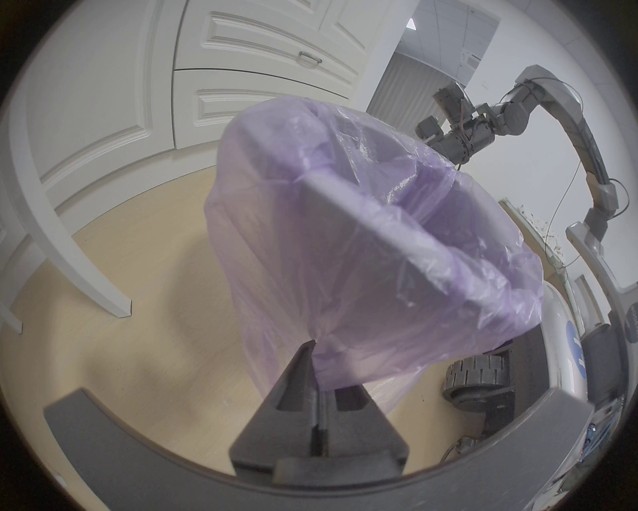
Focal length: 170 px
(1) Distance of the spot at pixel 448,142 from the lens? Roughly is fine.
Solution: About 21 cm
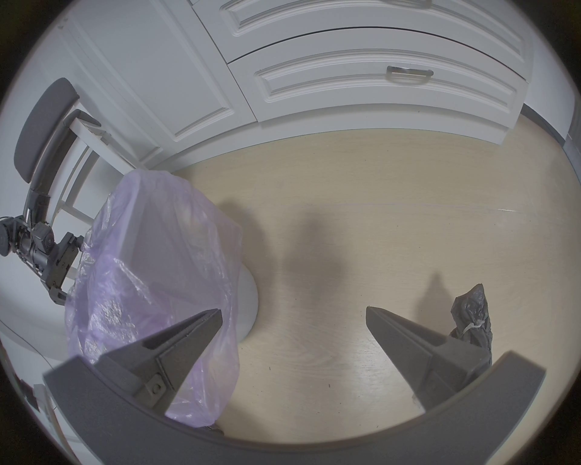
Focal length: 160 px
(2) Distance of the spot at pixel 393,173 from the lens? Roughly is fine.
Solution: About 29 cm
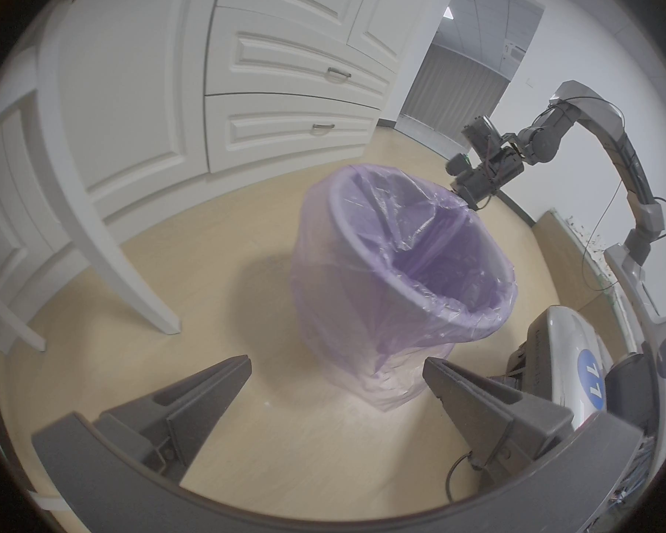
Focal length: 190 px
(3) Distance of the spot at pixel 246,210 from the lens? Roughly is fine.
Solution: About 46 cm
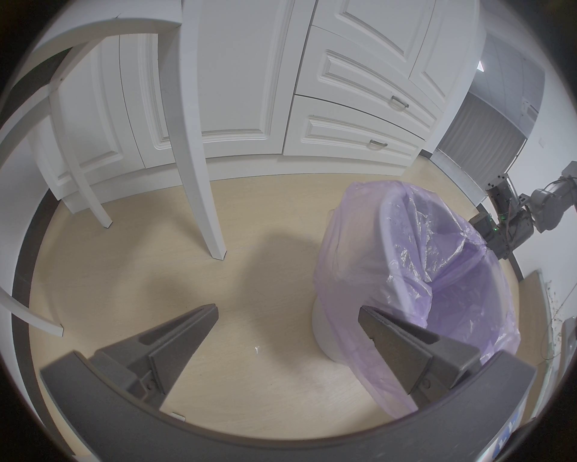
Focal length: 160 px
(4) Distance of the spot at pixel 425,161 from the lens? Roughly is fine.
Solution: About 141 cm
